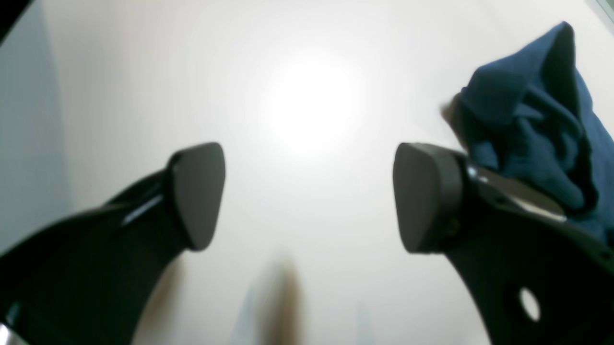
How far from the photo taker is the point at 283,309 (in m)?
0.190

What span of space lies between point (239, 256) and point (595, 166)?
357 mm

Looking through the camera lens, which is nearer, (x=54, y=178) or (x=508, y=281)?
(x=508, y=281)

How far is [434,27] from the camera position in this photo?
27.9 cm

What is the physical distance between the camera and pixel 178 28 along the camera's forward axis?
21.4 centimetres

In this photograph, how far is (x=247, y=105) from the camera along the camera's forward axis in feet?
0.701

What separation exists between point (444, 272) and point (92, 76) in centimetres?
32.0

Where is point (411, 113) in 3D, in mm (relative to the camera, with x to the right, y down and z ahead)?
(95, -59, 249)

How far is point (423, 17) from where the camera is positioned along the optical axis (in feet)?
0.914

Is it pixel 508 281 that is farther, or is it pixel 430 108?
pixel 430 108

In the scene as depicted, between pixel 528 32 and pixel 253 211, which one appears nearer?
pixel 253 211

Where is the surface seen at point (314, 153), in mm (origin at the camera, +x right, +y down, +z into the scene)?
(2, -19, 218)

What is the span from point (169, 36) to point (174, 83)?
1.64 inches

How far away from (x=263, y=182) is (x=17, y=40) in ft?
0.675

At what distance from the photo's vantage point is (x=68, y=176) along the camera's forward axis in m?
0.176

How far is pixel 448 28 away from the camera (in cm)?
28.4

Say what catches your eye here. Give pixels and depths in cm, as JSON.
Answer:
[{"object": "shirt", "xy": [527, 129], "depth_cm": 23.7}]

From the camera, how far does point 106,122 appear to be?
188 mm
